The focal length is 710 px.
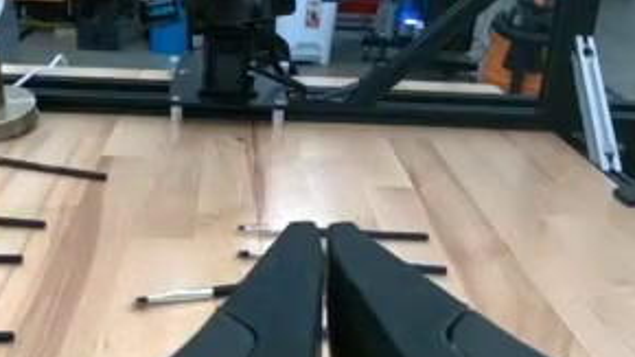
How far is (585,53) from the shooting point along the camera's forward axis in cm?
75.1

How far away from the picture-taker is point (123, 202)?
0.547 metres

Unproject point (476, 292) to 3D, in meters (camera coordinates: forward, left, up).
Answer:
(0.478, -0.102, -0.073)

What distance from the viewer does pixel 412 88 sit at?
84.7cm

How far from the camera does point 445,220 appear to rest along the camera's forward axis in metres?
0.571

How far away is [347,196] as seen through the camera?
598 mm

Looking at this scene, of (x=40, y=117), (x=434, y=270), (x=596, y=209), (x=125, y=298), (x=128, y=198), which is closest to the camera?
(x=125, y=298)

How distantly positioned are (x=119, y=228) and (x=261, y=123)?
266 millimetres

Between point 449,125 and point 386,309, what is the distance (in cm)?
72.5

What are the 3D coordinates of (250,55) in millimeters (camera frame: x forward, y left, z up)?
(737, 71, 129)

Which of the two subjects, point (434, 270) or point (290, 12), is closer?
point (434, 270)

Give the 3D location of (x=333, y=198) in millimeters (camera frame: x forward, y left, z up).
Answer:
(591, -12, -15)

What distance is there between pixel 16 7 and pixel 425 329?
233.2cm

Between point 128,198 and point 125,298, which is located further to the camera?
point 128,198

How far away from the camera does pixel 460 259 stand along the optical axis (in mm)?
516

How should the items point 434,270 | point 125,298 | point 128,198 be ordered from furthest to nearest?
point 128,198 > point 434,270 > point 125,298

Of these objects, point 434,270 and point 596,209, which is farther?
point 596,209

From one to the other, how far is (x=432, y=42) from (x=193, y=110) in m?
0.269

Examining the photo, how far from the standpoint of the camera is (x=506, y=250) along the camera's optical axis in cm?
53.4

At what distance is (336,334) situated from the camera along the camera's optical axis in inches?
3.88

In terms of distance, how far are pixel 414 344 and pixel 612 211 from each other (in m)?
0.597

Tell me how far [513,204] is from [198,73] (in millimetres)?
381

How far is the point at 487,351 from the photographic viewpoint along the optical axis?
69mm
